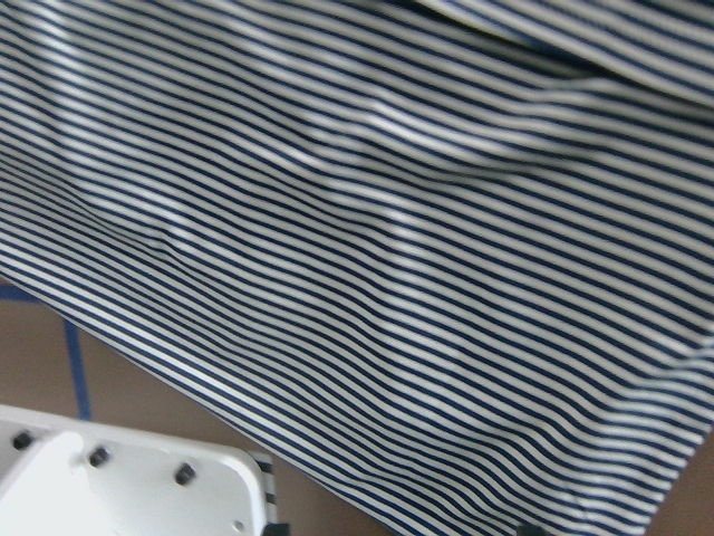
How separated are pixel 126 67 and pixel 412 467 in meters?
0.259

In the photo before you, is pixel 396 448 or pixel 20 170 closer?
pixel 396 448

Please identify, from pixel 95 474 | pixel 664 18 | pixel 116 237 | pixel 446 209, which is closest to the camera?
pixel 664 18

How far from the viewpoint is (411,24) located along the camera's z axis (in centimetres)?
21.8

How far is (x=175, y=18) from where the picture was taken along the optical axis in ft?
0.828

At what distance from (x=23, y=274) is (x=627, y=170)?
0.340 m

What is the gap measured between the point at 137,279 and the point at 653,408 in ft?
0.918

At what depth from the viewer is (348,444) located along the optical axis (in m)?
0.282

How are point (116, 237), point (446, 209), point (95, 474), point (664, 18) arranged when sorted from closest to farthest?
point (664, 18), point (446, 209), point (116, 237), point (95, 474)

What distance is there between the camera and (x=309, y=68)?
0.237m

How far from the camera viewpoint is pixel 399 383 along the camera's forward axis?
0.256 m

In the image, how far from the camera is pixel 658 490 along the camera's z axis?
0.238 meters

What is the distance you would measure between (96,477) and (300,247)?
23.2 cm

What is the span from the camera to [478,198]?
9.14 inches

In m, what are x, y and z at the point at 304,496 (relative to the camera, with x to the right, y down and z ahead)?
(-0.033, 0.138, 0.310)

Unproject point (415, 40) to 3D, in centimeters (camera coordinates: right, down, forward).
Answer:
(2.5, -9.7, 22.1)

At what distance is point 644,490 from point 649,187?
0.141m

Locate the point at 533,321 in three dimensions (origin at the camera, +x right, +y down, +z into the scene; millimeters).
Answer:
(80, 25, 236)

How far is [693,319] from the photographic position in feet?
0.712

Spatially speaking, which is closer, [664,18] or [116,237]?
[664,18]

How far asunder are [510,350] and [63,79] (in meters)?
0.269

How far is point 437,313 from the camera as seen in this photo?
0.247 meters

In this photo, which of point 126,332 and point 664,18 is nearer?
point 664,18
